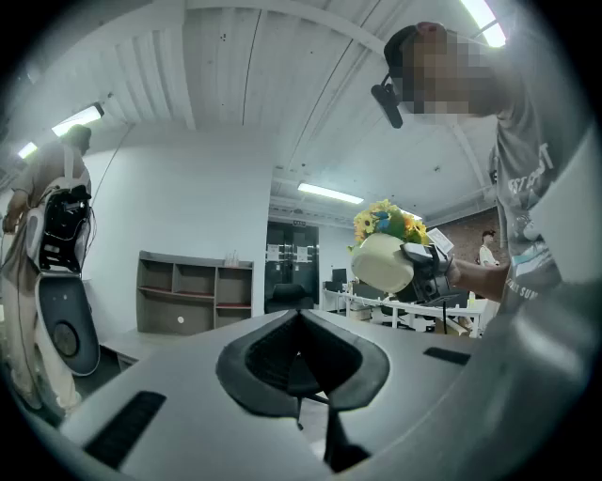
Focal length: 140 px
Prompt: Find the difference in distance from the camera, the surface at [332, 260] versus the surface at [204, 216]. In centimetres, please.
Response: 306cm behind.

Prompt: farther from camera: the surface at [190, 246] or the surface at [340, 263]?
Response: I think the surface at [340, 263].

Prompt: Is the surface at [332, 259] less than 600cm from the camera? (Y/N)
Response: Y.

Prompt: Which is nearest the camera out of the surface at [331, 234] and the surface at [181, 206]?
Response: Going with the surface at [181, 206].

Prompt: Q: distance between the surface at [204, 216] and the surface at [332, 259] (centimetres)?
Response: Close to 351cm.

